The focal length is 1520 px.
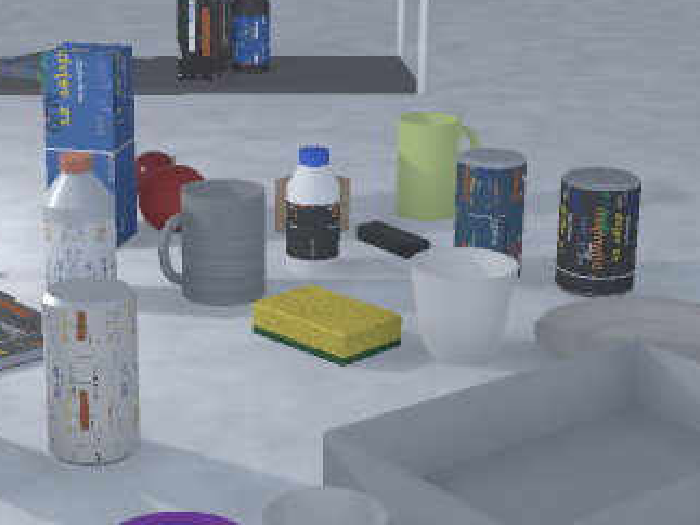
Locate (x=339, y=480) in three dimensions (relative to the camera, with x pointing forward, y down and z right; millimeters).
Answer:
(993, 142, -7)

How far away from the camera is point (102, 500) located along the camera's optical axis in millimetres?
1018

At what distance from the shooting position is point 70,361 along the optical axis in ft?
3.41

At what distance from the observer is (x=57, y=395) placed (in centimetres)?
105.3

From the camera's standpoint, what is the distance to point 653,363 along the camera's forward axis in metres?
1.16

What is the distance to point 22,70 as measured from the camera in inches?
92.75

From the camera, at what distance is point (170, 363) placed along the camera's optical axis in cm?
125.6

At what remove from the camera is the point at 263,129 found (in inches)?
82.35

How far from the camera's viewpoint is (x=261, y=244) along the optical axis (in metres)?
1.40

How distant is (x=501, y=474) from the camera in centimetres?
106.3
